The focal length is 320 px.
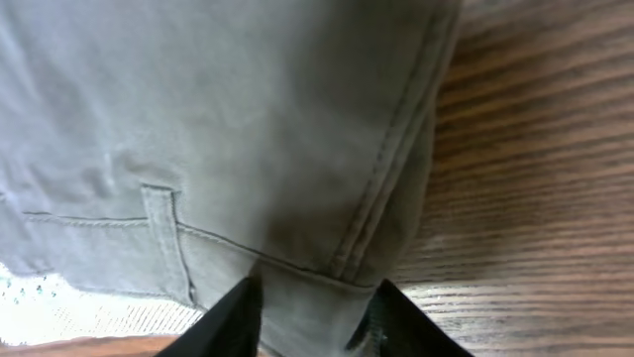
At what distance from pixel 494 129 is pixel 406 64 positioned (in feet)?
0.089

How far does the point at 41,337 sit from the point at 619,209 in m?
0.257

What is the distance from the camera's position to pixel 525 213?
0.271 ft

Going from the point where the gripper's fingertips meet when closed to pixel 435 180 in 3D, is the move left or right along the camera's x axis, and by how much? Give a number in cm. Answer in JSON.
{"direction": "right", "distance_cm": 3.2}

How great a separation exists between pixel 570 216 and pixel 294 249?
0.072 metres

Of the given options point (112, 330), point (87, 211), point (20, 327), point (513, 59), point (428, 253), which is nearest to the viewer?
point (513, 59)

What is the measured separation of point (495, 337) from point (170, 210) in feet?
0.363

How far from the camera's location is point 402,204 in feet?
0.275

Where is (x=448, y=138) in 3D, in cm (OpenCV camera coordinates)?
(3.3, -1.0, 8.0)

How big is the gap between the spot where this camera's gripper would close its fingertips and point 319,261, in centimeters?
1.2

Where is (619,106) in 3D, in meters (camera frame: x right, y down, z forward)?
(0.066, -0.015, 0.069)

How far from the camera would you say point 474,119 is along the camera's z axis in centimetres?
7.6

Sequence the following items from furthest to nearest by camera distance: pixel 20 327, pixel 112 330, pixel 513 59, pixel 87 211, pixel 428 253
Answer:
pixel 20 327
pixel 112 330
pixel 87 211
pixel 428 253
pixel 513 59

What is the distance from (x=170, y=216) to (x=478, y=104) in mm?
94

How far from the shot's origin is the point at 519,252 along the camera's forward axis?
8.7 centimetres

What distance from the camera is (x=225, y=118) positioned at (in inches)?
3.33

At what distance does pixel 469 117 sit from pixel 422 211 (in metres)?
0.028

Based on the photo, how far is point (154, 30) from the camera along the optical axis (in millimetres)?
82

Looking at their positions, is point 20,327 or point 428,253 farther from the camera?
point 20,327

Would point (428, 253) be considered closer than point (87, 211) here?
Yes

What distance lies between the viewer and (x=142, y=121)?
94 mm

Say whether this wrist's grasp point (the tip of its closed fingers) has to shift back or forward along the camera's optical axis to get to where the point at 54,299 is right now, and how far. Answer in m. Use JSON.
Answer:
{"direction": "forward", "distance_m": 0.060}

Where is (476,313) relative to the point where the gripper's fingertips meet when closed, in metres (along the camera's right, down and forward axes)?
(0.050, 0.007, 0.004)

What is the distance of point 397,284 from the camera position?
10.1 centimetres

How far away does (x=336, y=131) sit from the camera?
0.077 meters

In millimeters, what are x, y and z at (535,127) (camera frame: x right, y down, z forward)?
(51, -12, 74)

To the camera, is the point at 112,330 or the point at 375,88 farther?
the point at 112,330
